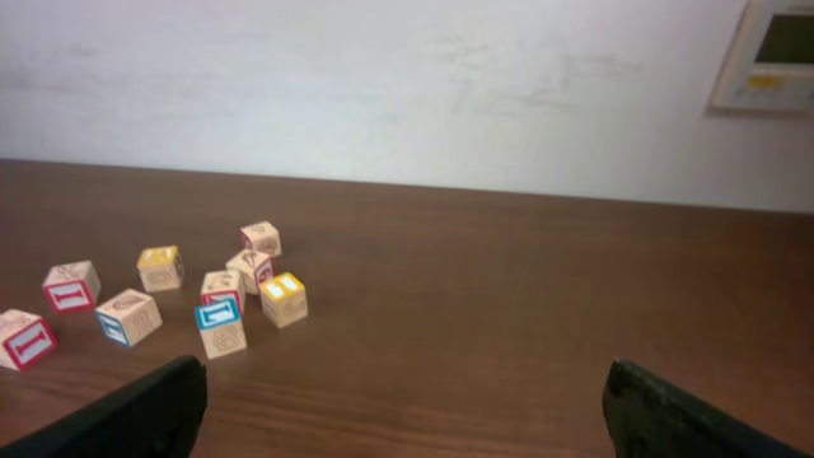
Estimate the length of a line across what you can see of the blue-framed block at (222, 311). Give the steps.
True size ≈ 3.1 cm
Edge pixels: (196, 319), (237, 308)
Size in the image = √((237 − 196)² + (319 − 308)²) = 42 px
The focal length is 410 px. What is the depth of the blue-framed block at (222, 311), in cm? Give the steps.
Distance = focal length × true size / size in the image = 410 × 3.1 / 42 = 30.3 cm
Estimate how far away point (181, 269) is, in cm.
41.0
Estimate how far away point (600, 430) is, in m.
0.280
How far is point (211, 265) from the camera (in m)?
0.438
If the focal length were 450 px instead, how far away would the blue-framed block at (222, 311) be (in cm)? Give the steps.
Distance = focal length × true size / size in the image = 450 × 3.1 / 42 = 33.2 cm
